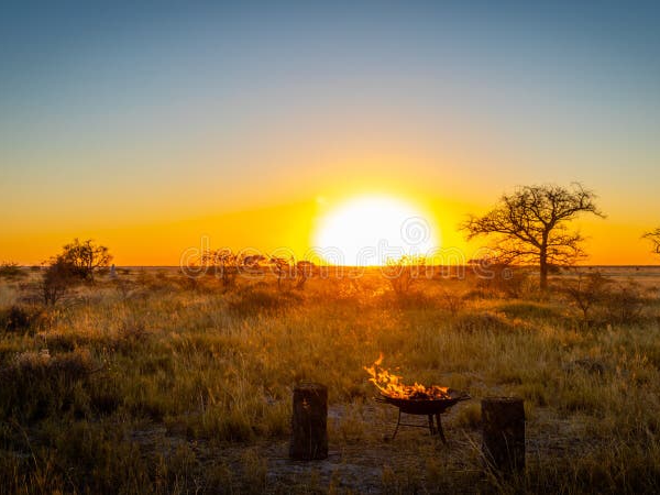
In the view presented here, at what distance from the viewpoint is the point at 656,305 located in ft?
73.3

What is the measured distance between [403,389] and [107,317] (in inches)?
489

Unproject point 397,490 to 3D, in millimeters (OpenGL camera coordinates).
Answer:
(639, -2283, -4675)

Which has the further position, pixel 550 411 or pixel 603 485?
pixel 550 411

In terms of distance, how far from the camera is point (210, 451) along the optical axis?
5770 mm

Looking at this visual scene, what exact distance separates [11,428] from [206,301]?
1448cm

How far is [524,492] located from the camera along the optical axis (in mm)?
4361

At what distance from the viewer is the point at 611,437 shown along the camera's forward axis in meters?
5.86

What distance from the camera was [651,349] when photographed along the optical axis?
10.2 meters

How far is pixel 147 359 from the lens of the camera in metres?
9.64

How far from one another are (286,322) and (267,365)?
180 inches

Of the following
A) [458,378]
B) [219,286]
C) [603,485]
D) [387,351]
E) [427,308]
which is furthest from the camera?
[219,286]

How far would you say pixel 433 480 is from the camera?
4904 mm

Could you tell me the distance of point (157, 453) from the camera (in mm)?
5364

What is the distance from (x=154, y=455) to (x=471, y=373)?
19.6 ft

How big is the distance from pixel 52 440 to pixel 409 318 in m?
11.1

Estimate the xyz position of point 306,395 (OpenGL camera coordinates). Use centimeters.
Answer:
(-25, -161, -544)

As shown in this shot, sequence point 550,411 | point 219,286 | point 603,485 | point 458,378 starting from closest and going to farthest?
point 603,485 → point 550,411 → point 458,378 → point 219,286

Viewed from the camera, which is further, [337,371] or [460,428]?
[337,371]

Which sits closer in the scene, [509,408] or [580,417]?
[509,408]

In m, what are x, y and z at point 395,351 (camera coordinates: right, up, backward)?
(1.43, -2.27, -10.82)

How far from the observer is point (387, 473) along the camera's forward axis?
497 cm

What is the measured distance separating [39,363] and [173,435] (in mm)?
2732
